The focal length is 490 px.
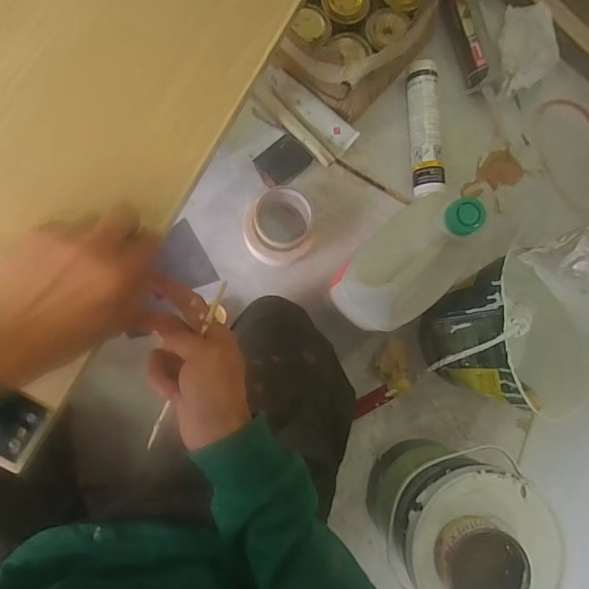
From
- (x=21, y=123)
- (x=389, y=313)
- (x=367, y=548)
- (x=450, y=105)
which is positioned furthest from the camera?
(x=450, y=105)

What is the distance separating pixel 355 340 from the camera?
0.748m

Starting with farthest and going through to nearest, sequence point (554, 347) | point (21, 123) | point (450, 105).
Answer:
point (450, 105) > point (554, 347) > point (21, 123)

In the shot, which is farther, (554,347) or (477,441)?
(477,441)

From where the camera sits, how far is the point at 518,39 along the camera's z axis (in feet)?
2.534

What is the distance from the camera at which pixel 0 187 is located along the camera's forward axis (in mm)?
378

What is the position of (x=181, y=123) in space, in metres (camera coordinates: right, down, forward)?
(-0.093, -0.141, 0.401)

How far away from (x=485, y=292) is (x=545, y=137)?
0.376m

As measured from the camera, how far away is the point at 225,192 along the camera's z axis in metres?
0.761

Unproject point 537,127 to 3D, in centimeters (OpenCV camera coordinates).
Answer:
(40.6, -27.9, 81.1)

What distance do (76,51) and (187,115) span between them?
4.09 inches

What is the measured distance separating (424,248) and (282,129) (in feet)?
1.134

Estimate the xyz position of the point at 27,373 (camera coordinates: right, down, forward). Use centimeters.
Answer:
(-15.6, 4.6, 28.5)

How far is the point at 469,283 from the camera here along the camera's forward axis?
651 mm

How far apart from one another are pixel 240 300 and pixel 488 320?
352mm

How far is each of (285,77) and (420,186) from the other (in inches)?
10.67

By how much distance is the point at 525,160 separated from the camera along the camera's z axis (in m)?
0.809

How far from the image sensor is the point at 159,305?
1.346 ft

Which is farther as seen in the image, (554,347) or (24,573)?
(554,347)

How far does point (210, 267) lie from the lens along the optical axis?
73.7 cm

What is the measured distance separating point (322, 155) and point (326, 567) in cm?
58.1

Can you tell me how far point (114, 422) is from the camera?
713 mm

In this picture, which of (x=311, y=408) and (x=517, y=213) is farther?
(x=517, y=213)
